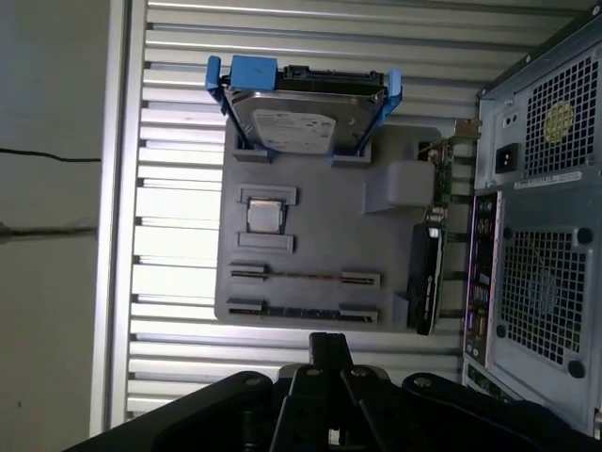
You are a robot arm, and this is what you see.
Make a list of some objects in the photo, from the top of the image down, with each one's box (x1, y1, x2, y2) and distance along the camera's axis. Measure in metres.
- computer case: [464, 4, 602, 434], 0.267 m
- hard drive in blue bracket: [206, 56, 403, 159], 0.245 m
- gray plastic tray: [215, 125, 440, 331], 0.369 m

